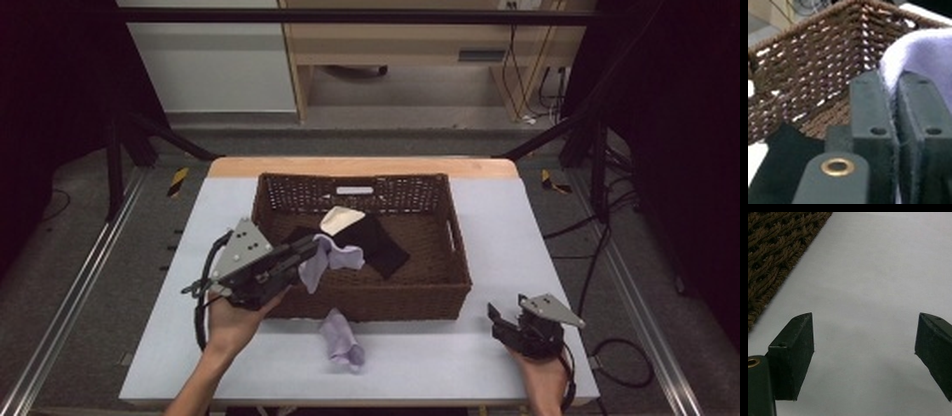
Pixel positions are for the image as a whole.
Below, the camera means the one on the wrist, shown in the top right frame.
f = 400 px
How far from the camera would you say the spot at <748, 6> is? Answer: ~205.7 centimeters
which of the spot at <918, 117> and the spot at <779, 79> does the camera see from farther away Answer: the spot at <779, 79>
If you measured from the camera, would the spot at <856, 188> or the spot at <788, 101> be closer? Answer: the spot at <856, 188>
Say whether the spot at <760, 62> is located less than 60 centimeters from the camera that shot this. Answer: yes
